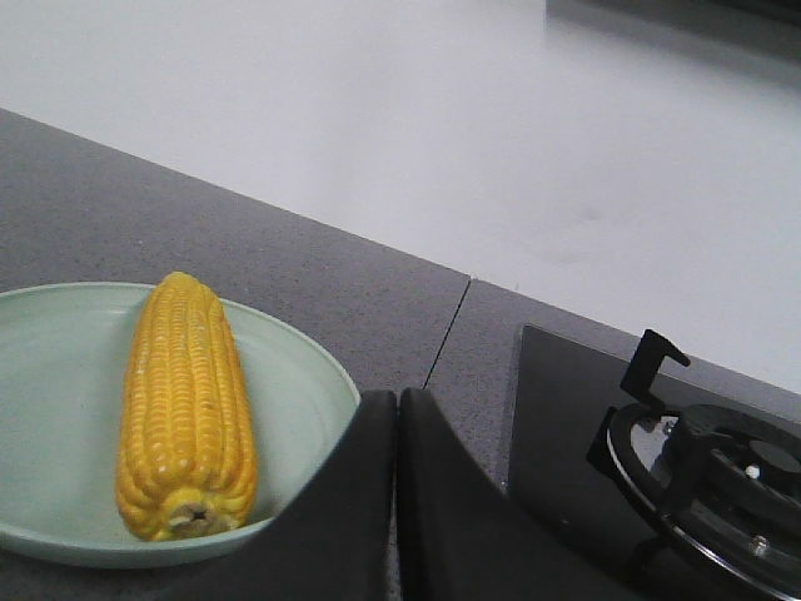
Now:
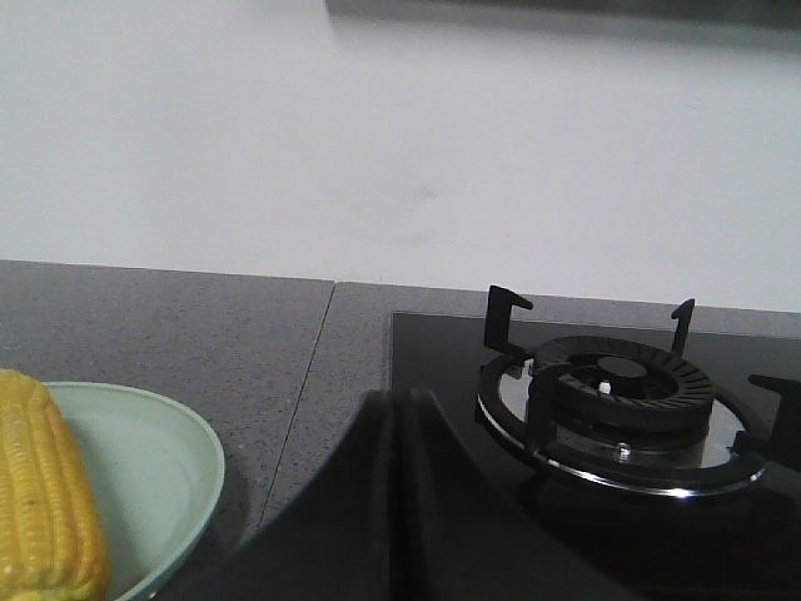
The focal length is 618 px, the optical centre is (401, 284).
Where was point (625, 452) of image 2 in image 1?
[762, 547]
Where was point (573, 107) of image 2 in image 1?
[779, 167]
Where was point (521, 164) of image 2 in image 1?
[701, 212]
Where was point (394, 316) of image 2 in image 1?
[526, 328]
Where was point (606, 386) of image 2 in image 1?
[755, 471]
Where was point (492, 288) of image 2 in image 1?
[648, 332]
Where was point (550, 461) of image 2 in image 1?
[676, 528]
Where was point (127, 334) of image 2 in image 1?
[279, 272]
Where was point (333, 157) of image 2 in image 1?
[507, 155]
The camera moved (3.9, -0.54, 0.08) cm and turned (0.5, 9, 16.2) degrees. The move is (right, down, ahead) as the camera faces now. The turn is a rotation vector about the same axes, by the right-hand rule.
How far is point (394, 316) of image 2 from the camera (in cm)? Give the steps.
Match in image 1: (526, 328)
Lens distortion: small
Corrected for the turn = (526, 328) rotated by (-0.5, -9, -16.2) degrees = (436, 310)
Shift in x = 436 - 394 = 42 px
Pixels from centre = 436 - 401 = 35 px
Depth = (focal length * move right - pixels from centre * move ahead) / shift = (618 * 3.9 - 35 * 0.08) / 42 = (2410.2 - 2.8) / 42 = 2407.4 / 42 = 57.3 cm
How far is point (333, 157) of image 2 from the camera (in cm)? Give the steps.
Match in image 1: (507, 155)
Lens distortion: small
Corrected for the turn = (507, 155) rotated by (-0.5, -9, -16.2) degrees = (371, 151)
Shift in x = 371 - 333 = 38 px
Pixels from centre = 371 - 401 = -30 px
Depth = (focal length * move right - pixels from centre * move ahead) / shift = (618 * 3.9 - (-30) * 0.08) / 38 = (2410.2 - (-2.4)) / 38 = 2412.6 / 38 = 63.5 cm
